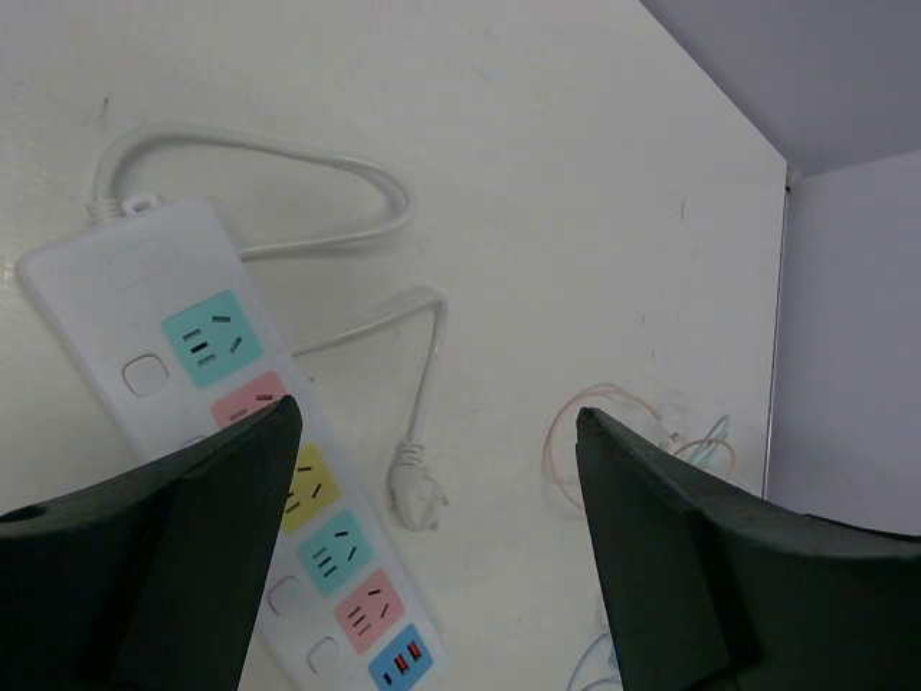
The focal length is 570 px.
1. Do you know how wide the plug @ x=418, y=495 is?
2.7 cm
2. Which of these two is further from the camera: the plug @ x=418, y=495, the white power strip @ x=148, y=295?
the plug
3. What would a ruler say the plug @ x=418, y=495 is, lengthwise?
5.3 cm
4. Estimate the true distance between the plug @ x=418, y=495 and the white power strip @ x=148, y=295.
18.1 cm
